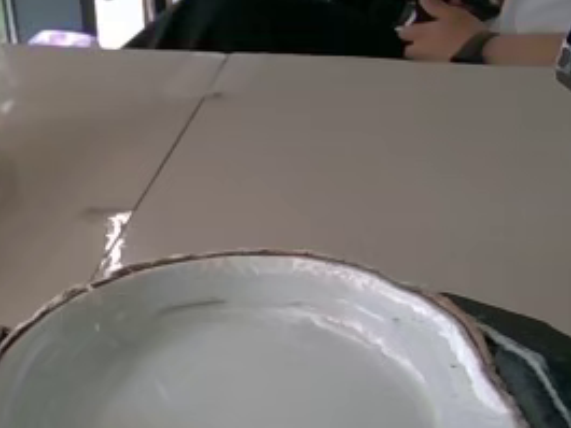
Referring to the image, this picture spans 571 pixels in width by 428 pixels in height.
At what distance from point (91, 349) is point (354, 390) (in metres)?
0.03

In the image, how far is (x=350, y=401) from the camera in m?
0.08

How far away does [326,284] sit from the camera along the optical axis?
0.09 meters

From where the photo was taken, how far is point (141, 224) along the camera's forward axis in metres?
0.45

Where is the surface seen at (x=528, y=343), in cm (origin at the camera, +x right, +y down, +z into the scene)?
(2.1, 1.1, 7.8)

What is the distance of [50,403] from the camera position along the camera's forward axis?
74mm

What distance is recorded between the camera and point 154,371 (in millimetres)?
80

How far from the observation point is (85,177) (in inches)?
19.64

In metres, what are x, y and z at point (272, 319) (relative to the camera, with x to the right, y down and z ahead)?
(-0.001, 0.011, 0.087)

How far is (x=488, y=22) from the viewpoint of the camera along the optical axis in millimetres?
1161

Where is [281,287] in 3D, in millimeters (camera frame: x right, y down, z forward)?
(-1, 8, 90)

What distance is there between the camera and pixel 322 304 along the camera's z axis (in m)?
0.09

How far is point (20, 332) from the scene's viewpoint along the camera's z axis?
0.08m

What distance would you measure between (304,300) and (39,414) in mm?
30
